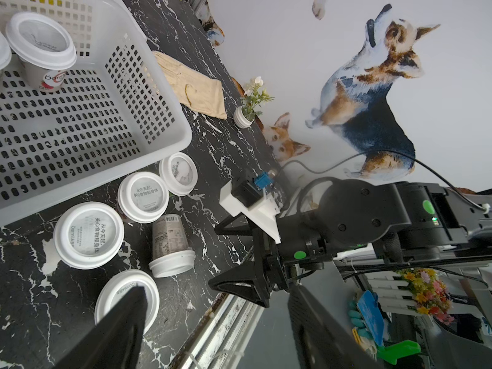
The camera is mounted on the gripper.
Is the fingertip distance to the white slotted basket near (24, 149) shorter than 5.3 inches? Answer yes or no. No.
